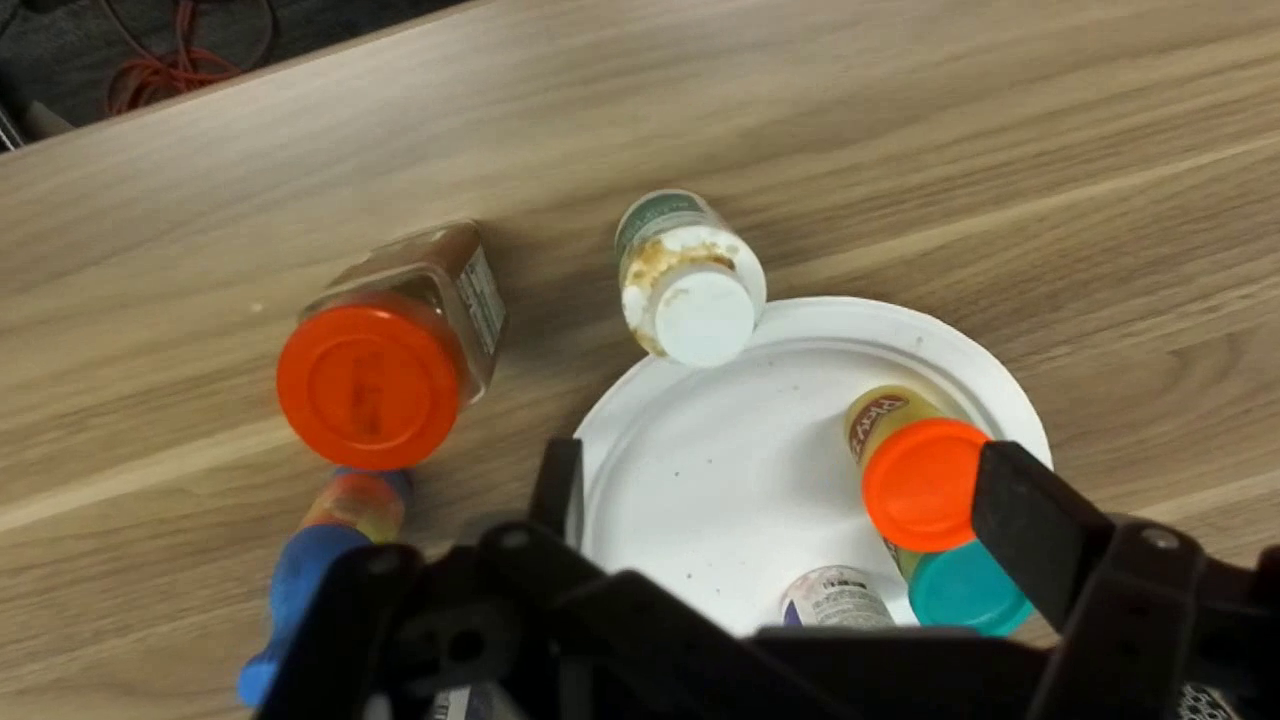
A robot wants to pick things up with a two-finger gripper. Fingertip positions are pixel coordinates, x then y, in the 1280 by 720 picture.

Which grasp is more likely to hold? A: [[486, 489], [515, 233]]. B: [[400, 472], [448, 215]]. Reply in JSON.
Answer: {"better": "B", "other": "slips"}

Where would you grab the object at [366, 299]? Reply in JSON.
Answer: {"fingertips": [[289, 279], [507, 421]]}

